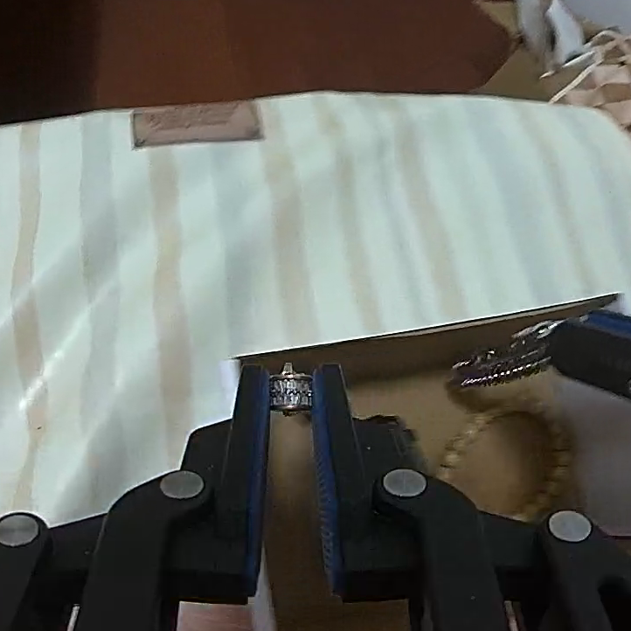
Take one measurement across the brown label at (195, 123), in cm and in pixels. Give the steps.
Actual size ~ 7.5 cm
Edges: (132, 128), (260, 119)
Size in the image = sqrt((260 - 132)**2 + (128 - 119)**2) = 128 px
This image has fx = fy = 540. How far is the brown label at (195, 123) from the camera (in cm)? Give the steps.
Depth = focal length * actual size / size in the image = 540 * 7.5 / 128 = 31.6 cm
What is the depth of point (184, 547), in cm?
6.8
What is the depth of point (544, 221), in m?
0.30
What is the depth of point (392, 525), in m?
0.07
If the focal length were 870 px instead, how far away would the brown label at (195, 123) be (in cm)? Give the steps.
Depth = focal length * actual size / size in the image = 870 * 7.5 / 128 = 51.0 cm
